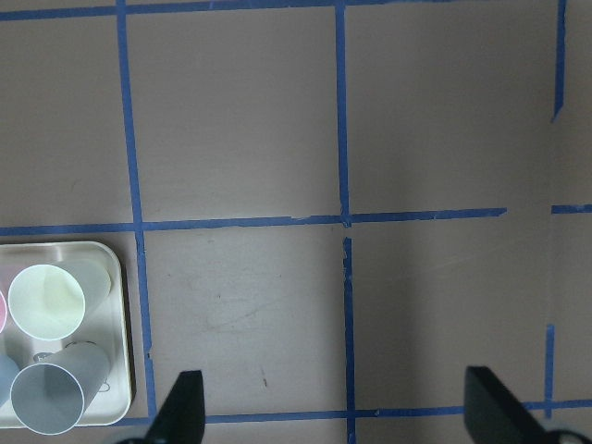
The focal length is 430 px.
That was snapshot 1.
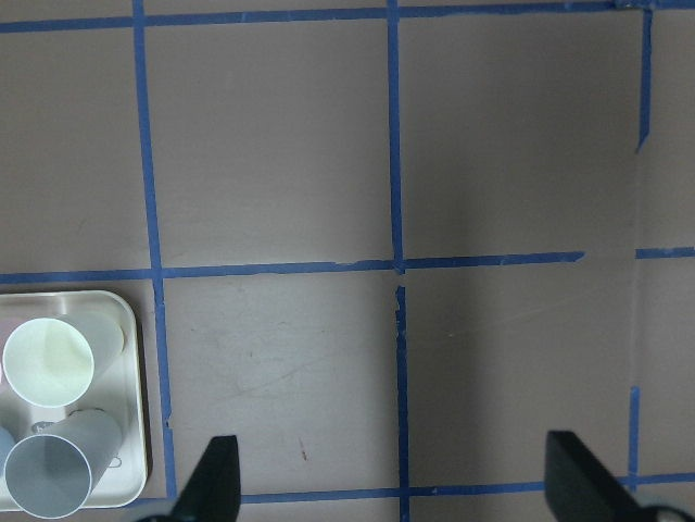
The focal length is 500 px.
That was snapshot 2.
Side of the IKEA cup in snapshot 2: left.
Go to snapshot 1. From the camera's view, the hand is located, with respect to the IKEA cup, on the right.
